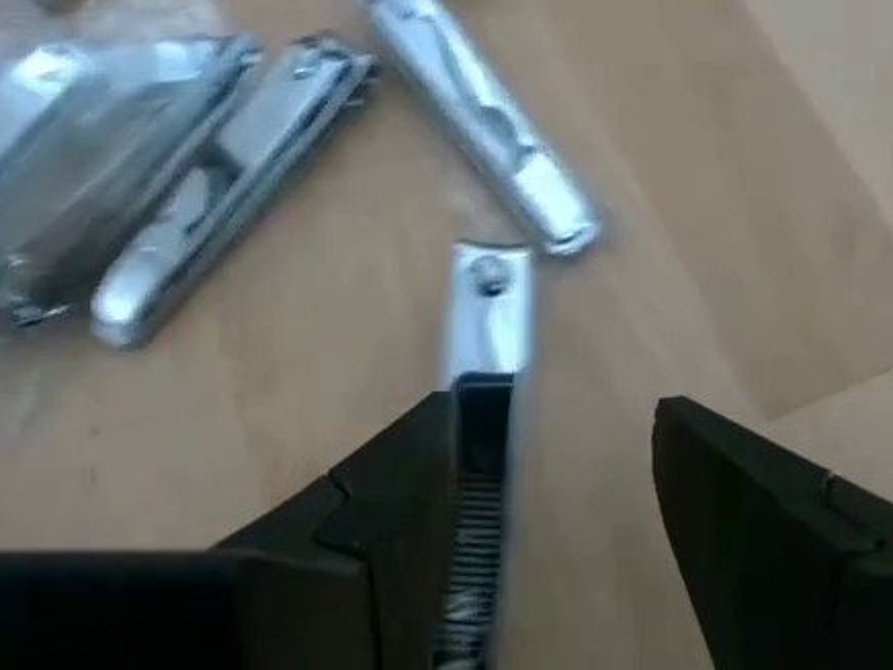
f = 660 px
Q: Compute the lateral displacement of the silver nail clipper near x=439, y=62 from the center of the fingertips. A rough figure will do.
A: 0.02 meters to the left.
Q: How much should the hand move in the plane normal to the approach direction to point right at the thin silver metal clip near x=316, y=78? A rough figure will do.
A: 0.05 meters to the left, 0.05 meters up.
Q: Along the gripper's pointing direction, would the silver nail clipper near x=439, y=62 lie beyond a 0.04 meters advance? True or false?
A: True.
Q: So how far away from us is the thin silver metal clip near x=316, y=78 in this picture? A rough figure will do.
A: About 0.15 meters.
